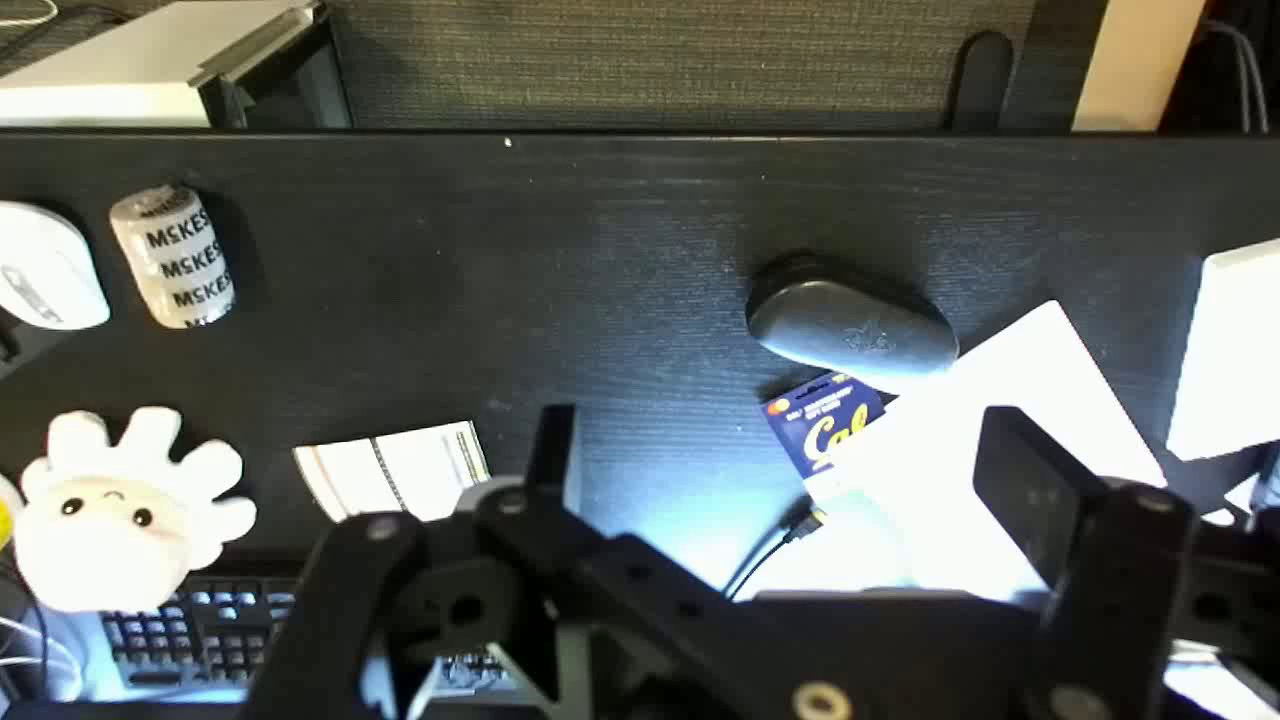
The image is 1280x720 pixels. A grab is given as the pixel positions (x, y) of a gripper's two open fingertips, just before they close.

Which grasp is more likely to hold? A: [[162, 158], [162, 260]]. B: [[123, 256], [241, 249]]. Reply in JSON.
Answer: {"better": "B", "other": "finger_hits_object"}

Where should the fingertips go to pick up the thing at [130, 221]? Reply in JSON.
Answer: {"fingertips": [[121, 267], [239, 233]]}

